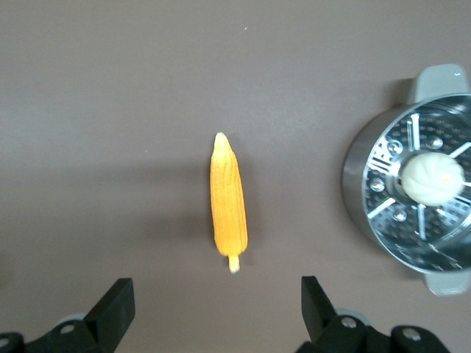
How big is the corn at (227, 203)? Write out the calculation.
Physical size: about 21.3 cm
Opposite edges: (220, 132), (234, 272)
Size in the image = sqrt((234 - 220)^2 + (272 - 132)^2) = 141 px
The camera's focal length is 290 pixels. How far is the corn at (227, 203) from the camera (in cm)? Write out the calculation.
Depth = focal length * physical size / size in the image = 290 * 21.3 / 141 = 43.8 cm
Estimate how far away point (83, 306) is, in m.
0.467
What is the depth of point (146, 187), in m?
0.442
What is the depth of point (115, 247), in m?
0.454
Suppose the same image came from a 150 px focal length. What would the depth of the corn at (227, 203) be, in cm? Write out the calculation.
Depth = focal length * physical size / size in the image = 150 * 21.3 / 141 = 22.7 cm
